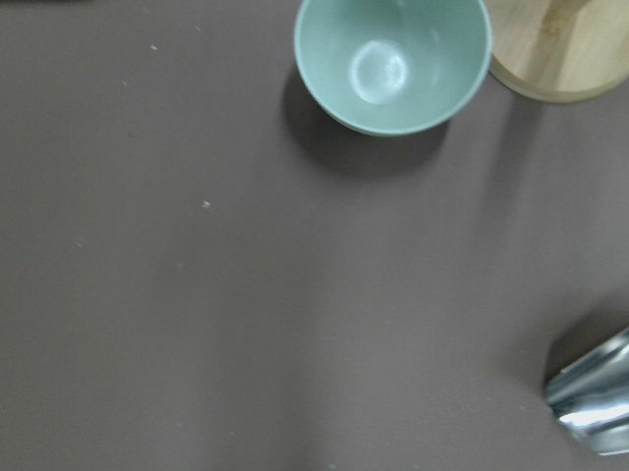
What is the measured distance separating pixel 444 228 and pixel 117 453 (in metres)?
0.31

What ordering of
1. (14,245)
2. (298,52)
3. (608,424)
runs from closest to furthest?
(298,52), (608,424), (14,245)

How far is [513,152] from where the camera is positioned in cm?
36.2

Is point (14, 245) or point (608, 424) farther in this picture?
point (14, 245)

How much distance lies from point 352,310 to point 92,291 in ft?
0.68

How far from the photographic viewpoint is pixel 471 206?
1.183ft

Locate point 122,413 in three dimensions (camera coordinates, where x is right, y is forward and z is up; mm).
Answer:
(-153, 359, -142)

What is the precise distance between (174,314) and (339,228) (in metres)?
0.15

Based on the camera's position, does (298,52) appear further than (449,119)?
No

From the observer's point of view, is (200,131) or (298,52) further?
(200,131)

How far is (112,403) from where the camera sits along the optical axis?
0.36 meters

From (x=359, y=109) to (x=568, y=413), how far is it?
281 mm

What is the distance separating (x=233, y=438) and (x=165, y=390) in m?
0.07

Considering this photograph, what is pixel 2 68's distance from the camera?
374 mm

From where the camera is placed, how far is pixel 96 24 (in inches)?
14.72

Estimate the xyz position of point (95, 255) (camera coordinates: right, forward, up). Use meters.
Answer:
(-0.177, 0.365, -0.017)

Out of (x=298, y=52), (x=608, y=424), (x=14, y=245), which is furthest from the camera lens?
(x=14, y=245)

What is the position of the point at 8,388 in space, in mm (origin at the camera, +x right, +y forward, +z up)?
(-245, 361, -123)

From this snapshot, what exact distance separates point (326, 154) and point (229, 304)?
0.14 meters

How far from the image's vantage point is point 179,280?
1.192ft

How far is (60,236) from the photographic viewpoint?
1.202 feet

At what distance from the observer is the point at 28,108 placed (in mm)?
372

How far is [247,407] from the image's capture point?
35.7 cm
